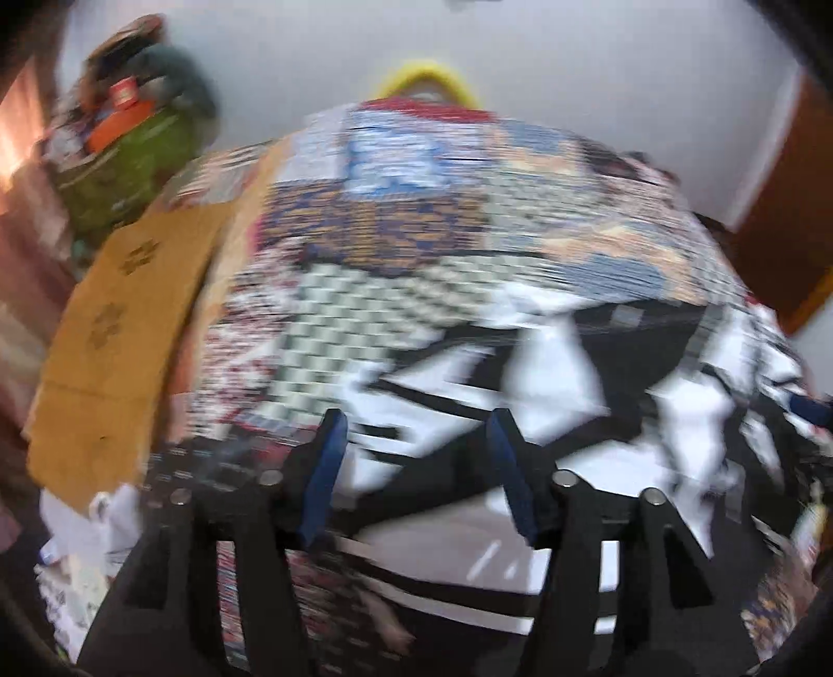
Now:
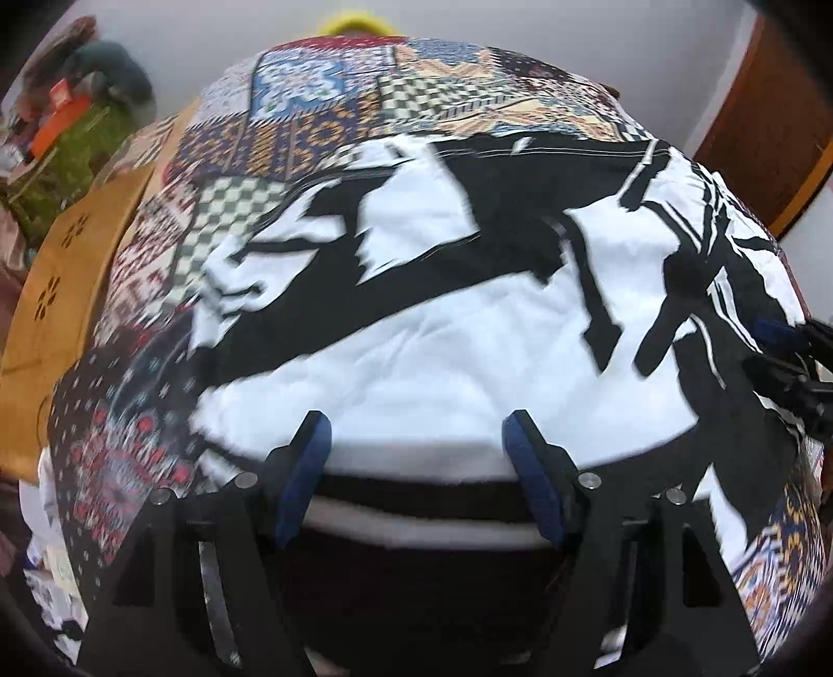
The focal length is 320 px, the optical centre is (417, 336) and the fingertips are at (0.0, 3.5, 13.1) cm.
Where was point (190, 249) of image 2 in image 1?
[297, 340]
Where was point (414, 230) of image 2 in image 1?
[553, 409]
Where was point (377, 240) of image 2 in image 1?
[522, 415]
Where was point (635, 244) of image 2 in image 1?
[702, 413]
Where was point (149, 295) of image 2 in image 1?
[256, 386]
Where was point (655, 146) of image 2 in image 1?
[728, 310]
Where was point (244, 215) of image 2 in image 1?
[349, 311]
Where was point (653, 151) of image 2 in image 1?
[726, 316]
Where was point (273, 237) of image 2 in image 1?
[417, 387]
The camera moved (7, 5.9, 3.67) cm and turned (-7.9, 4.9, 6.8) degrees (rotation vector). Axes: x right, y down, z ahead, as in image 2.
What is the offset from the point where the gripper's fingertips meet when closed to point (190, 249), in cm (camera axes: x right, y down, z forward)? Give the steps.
Match in image 1: (297, 340)
Lens distortion: too large to triangulate
Estimated depth ≈ 22.4 cm
Right of the camera ≈ -20.1 cm
Down from the camera ≈ -7.7 cm
From the fingertips = (right, down, depth) - fingertips = (-20.1, -7.7, 22.4) - (0.0, 3.5, 13.1) = (-20.1, -11.2, 9.3) cm
Between the fingers? no
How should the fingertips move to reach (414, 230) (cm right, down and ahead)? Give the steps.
Match in image 1: (553, 409)
Lens distortion: too large to triangulate
Estimated depth ≈ 13.6 cm
Right of the camera = (x - centre x) * depth / focal length = (414 - 417) * 13.6 / 320 = -0.1 cm
Down from the camera = (y - centre y) * depth / focal length = (230 - 336) * 13.6 / 320 = -4.5 cm
From the fingertips = (right, down, depth) - fingertips = (-0.1, -4.5, 13.6) - (0.0, 3.5, 13.1) = (-0.1, -8.0, 0.5) cm
Between the fingers? no
